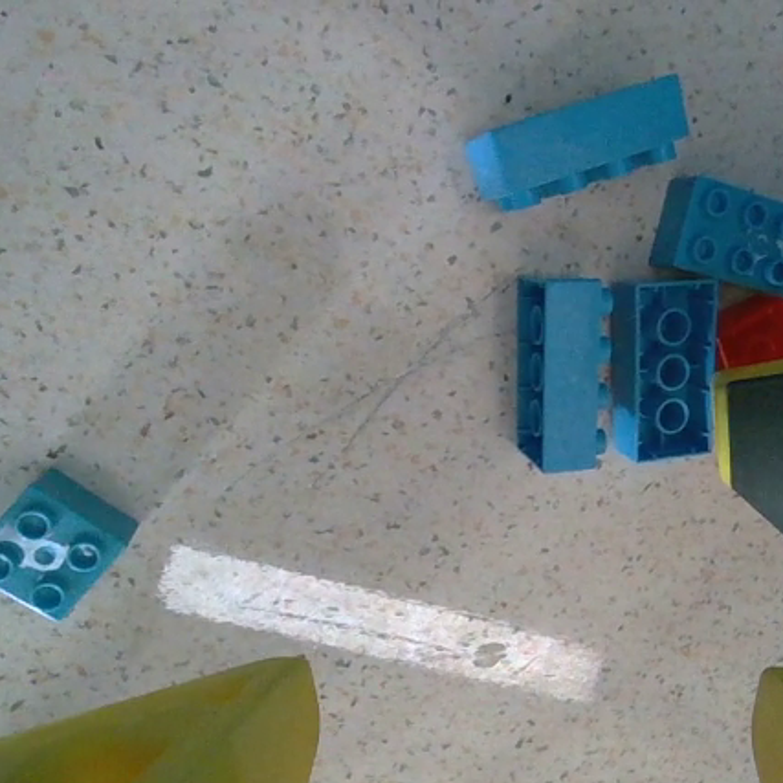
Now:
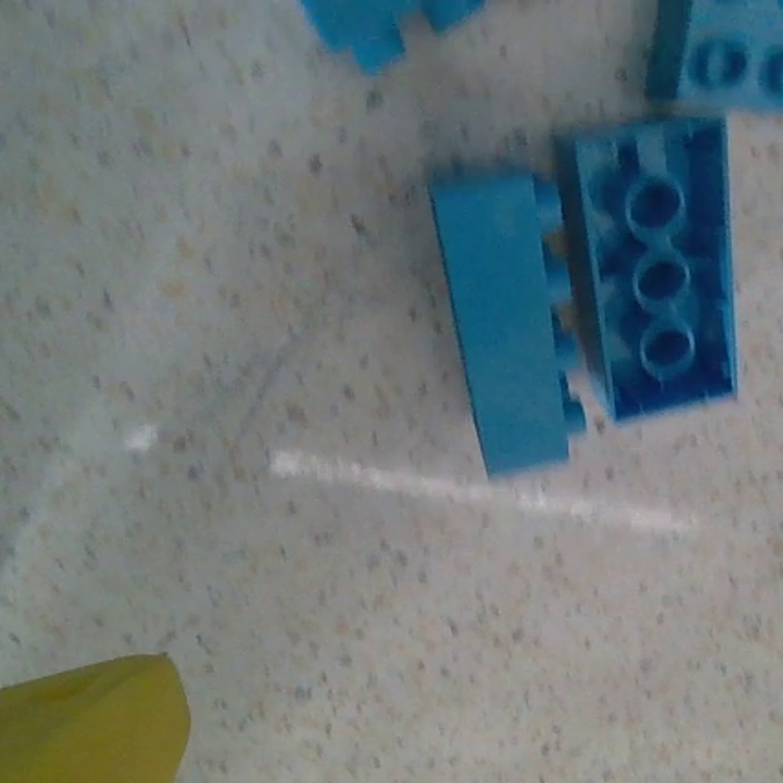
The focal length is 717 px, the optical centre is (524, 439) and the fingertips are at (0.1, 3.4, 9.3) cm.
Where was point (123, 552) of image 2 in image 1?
[243, 517]
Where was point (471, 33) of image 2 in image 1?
[559, 200]
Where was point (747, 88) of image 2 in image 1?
[714, 265]
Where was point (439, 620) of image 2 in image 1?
[461, 609]
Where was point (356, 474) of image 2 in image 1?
[429, 476]
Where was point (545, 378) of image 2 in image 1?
[592, 408]
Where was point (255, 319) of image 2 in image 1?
[388, 353]
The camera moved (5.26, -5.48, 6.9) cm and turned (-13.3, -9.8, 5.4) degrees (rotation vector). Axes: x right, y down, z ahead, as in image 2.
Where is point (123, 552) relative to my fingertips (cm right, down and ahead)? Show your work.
In image 1: (243, 517)
Lens distortion: small
Without the rotation = (243, 517) rotated by (13.3, 9.8, -5.4) degrees = (378, 369)
Shift in x = 378 - 123 = 255 px
Pixels from centre = 378 - 524 = -146 px
Depth = (focal length · move right - pixels from centre · move ahead) / shift = (717 · 5.26 - (-146) · 6.9) / 255 = (3771.42 - (-1007.4)) / 255 = 4778.82 / 255 = 18.7 cm
Right of the camera ≈ -10.6 cm
Down from the camera ≈ 3.0 cm
Offset = (right, down, depth) - fingertips = (-10.6, 3.0, 18.7) - (0.1, 3.4, 9.3) = (-10.7, -0.4, 9.4) cm
Is that point where the fingertips would close? no
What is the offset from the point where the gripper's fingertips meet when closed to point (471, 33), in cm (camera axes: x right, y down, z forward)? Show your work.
In image 1: (559, 200)
Lens distortion: small
Without the rotation = (559, 200) rotated by (13.3, 9.8, -5.4) degrees = (661, -22)
Shift in x = 661 - 471 = 190 px
Pixels from centre = 661 - 524 = 137 px
Depth = (focal length · move right - pixels from centre · move ahead) / shift = (717 · 5.26 - 137 · 6.9) / 190 = (3771.42 - 945.3) / 190 = 2826.12 / 190 = 14.9 cm
Right of the camera = (x - centre x) · depth / focal length = (471 - 524) · 14.9 / 717 = -1.1 cm
Down from the camera = (y - centre y) · depth / focal length = (33 - 439) · 14.9 / 717 = -8.4 cm
Offset = (right, down, depth) - fingertips = (-1.1, -8.4, 14.9) - (0.1, 3.4, 9.3) = (-1.2, -11.8, 5.6) cm
Is that point where the fingertips would close? no
